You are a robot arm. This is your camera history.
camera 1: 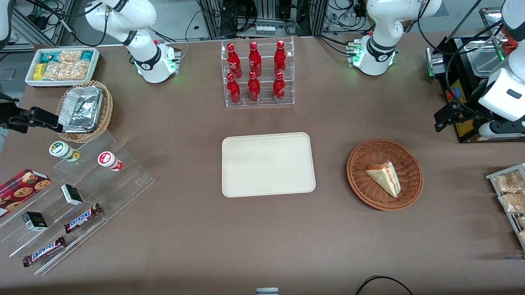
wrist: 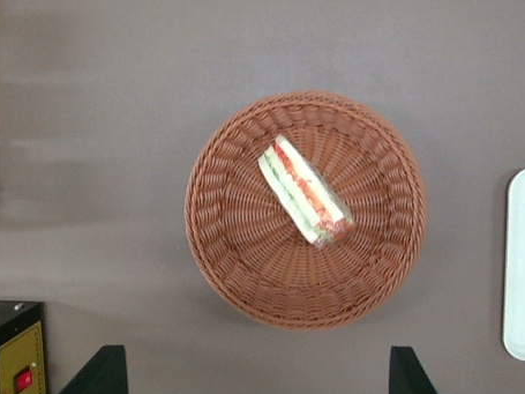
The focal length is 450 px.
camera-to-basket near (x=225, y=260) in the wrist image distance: 23.1 inches
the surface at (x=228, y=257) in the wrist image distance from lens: 23.3 inches
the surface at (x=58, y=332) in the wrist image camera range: 25.5 inches
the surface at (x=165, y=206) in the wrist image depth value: 24.2 inches
